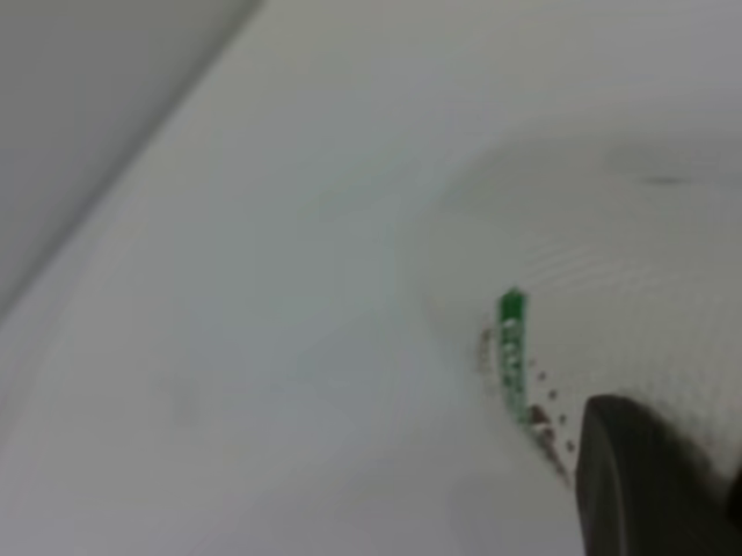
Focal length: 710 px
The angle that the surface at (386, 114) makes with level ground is 0 deg.
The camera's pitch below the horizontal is 47 deg.
